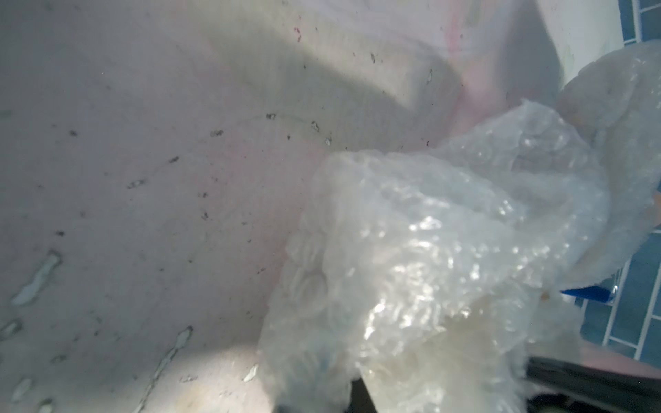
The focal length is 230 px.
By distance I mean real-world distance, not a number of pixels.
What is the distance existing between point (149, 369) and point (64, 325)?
1.19 inches

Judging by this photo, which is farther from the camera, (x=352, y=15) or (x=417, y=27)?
(x=417, y=27)

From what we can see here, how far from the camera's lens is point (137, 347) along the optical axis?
0.271 feet

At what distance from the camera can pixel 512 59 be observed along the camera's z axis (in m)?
0.187

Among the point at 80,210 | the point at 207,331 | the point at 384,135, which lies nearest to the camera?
the point at 80,210

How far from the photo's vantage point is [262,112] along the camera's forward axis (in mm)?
92

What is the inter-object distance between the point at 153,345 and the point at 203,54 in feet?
0.324

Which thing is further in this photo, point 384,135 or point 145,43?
point 384,135

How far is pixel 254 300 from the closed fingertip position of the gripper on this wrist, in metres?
0.036

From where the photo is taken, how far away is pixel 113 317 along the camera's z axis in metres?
0.078

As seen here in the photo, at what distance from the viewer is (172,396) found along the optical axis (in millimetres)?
91

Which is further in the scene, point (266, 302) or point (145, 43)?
point (266, 302)

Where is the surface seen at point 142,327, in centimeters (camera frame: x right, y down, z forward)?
(-6.5, 3.6, 8.2)

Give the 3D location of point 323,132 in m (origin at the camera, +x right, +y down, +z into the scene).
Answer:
(0.000, -0.037, 0.107)

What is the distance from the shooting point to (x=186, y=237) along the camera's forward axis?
85 mm

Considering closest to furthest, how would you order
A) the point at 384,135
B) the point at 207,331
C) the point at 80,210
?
1. the point at 80,210
2. the point at 207,331
3. the point at 384,135

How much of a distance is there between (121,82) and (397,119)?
4.70 inches

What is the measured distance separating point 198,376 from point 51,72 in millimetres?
105

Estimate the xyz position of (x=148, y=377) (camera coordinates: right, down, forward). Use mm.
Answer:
(-65, 55, 86)

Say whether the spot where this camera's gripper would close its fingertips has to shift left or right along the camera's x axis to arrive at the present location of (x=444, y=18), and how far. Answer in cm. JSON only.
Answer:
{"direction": "right", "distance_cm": 7.1}

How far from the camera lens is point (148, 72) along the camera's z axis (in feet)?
0.239

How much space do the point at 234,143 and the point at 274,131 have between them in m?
0.017

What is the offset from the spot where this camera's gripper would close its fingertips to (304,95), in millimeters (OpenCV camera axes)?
(-9, -100, 5)

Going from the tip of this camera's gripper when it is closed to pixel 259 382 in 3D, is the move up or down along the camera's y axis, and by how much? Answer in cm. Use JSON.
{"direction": "down", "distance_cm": 2.1}

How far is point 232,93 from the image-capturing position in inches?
3.37

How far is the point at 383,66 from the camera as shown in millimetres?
120
